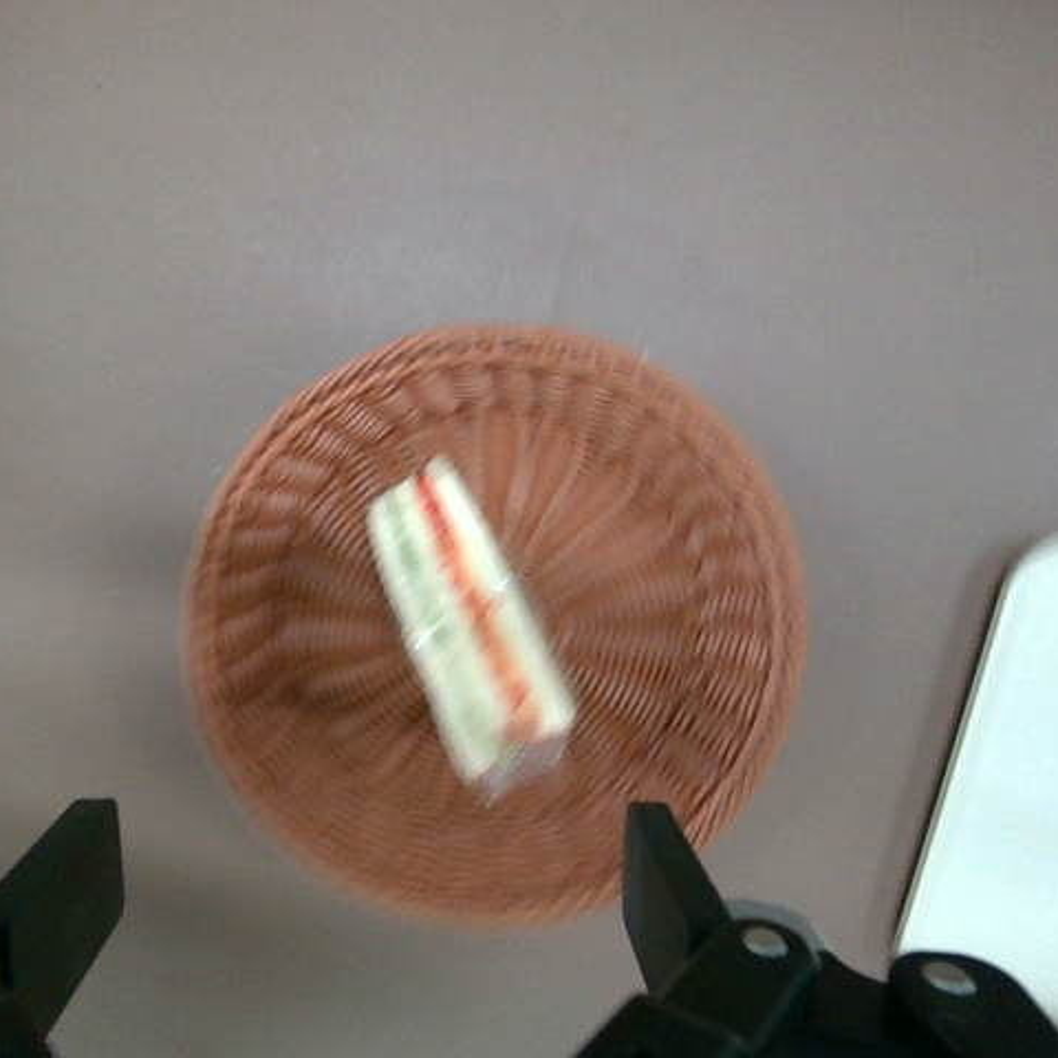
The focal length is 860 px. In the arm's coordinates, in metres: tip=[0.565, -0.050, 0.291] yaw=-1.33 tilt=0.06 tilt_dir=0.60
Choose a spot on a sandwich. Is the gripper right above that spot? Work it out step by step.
Sandwich: at (470, 649)
Spot straight below the gripper: (421, 606)
Gap right in the picture ~ 0.020 m
Gap up in the picture ~ -0.013 m
Picture right, in the arm's axes = (cos(yaw), sin(yaw)) = (cos(-1.33), sin(-1.33)) = (0.238, -0.971)
Picture up, in the arm's axes = (-sin(yaw), cos(yaw)) = (0.971, 0.238)
Move = gap right * picture right + gap up * picture up = 0.020 * (0.238, -0.971) + (-0.013) * (0.971, 0.238) = (-0.008, -0.023) m
Goal = tip + move = (0.565, -0.050) + (-0.008, -0.023) = (0.557, -0.073) m
Distance to move = sqrt((-0.008)**2 + (-0.023)**2) = 0.024 m
Lined up (within 0.02 m)? 0.024 >= 0.02, so no
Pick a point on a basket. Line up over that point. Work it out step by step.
Basket: at (285, 598)
Spot straight below the gripper: (421, 606)
Gap right in the picture ~ -0.073 m
Gap up in the picture ~ -0.008 m
Picture right, in the arm's axes = (cos(yaw), sin(yaw)) = (cos(-1.33), sin(-1.33)) = (0.238, -0.971)
Picture up, in the arm's axes = (-sin(yaw), cos(yaw)) = (0.971, 0.238)
Move = gap right * picture right + gap up * picture up = -0.073 * (0.238, -0.971) + (-0.008) * (0.971, 0.238) = (-0.025, 0.069) m
Goal = tip + move = (0.565, -0.050) + (-0.025, 0.069) = (0.540, 0.019) m
Distance to move = sqrt((-0.025)**2 + 0.069**2) = 0.073 m
Already lined up (within 0.02 m)? 0.073 >= 0.02, so no
